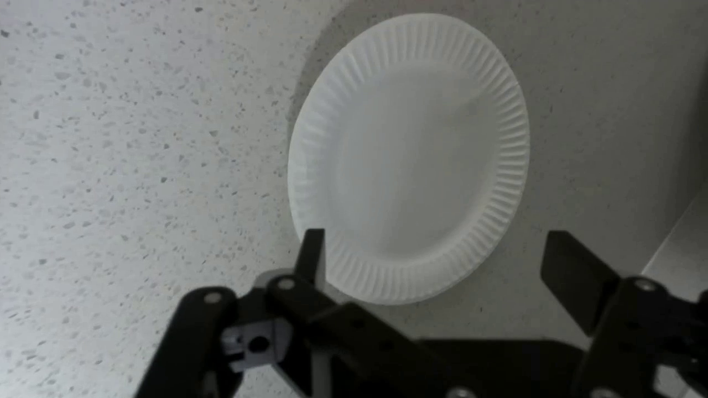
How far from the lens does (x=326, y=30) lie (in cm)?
27.1

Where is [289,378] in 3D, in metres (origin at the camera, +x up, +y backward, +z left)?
(-0.049, -0.111, 0.018)

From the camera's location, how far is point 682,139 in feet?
1.752

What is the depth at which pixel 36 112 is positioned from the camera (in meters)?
0.206

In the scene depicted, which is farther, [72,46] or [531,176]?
[531,176]

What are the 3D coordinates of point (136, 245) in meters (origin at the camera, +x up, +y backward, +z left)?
(-0.027, -0.242, 0.131)

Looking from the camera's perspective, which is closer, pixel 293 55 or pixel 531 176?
pixel 293 55

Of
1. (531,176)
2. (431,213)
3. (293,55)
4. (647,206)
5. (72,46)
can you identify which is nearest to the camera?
(72,46)

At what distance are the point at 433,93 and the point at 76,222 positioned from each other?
25.6 cm

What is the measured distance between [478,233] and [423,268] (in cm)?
6.5

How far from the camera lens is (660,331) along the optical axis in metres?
0.091

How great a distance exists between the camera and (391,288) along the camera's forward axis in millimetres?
346

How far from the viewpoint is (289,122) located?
0.272 metres

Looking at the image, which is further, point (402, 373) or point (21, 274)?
point (21, 274)

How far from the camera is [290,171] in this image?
279 mm

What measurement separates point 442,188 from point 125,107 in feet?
0.789

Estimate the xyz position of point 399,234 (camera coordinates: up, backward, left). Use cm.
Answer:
(-2.8, -33.8, -3.6)

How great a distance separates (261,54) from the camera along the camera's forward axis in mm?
253

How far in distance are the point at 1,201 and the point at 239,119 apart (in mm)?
128

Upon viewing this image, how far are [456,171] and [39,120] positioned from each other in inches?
11.33

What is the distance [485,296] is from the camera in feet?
1.346

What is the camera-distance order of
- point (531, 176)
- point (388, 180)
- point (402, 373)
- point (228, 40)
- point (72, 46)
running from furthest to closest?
1. point (531, 176)
2. point (388, 180)
3. point (228, 40)
4. point (72, 46)
5. point (402, 373)

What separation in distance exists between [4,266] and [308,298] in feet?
0.659
